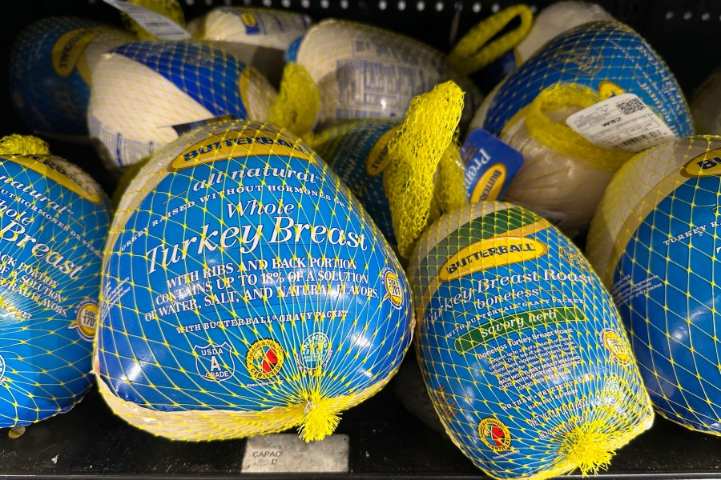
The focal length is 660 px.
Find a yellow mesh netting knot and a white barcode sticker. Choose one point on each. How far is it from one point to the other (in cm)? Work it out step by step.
Yellow mesh netting knot: at (420, 160), depth: about 51.7 cm
White barcode sticker: at (621, 124), depth: about 55.9 cm
Difference in the image plane: about 17.8 cm
Depth difference = 55.9 - 51.7 = 4.2 cm
Total distance = sqrt(difference in the image plane^2 + depth difference^2) = sqrt(17.8^2 + 4.2^2) = 18.3 cm
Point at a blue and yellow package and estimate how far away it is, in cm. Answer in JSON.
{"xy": [244, 291], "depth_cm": 41.9}
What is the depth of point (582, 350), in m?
0.44
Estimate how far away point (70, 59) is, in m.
0.70
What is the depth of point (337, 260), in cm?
44.0
